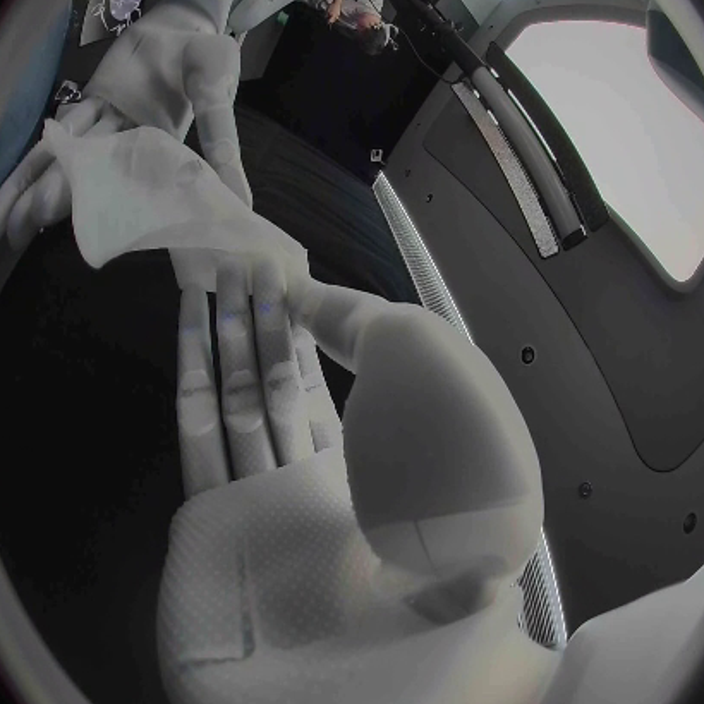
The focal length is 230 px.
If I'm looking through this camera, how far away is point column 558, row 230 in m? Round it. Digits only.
0.26

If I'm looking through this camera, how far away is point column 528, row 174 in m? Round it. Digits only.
0.29

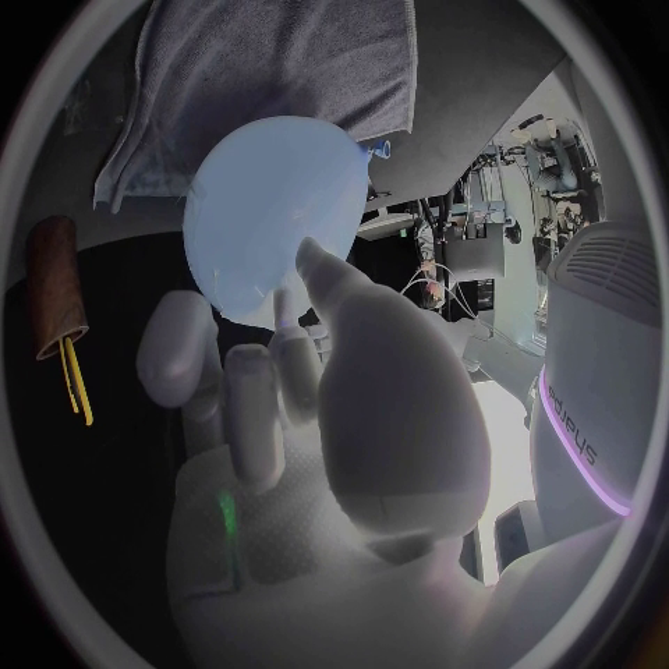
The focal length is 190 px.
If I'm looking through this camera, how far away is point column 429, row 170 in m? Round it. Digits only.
0.34

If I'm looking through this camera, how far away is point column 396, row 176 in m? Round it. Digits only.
0.37

